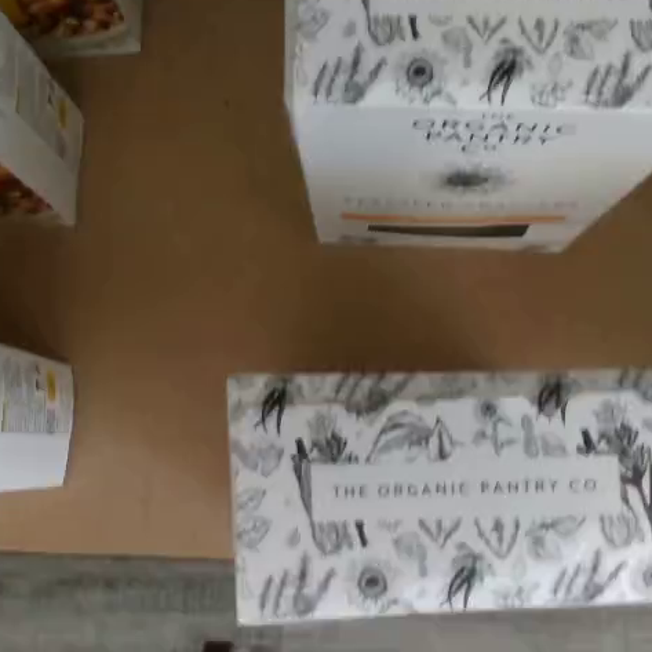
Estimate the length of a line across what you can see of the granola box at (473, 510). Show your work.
Real size ≈ 6.0 cm
Edges: (468, 374), (478, 610)
Size in pixels = √((478 - 468)² + (610 - 374)²) = 236 px
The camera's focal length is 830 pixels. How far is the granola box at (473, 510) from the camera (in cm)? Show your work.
Distance from the camera = focal length · real size / size in pixels = 830 · 6.0 / 236 = 21.1 cm
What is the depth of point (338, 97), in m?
0.236
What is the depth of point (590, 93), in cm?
23.3
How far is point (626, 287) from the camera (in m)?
0.404
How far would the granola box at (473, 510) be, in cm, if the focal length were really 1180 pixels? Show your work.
Distance from the camera = focal length · real size / size in pixels = 1180 · 6.0 / 236 = 30.0 cm
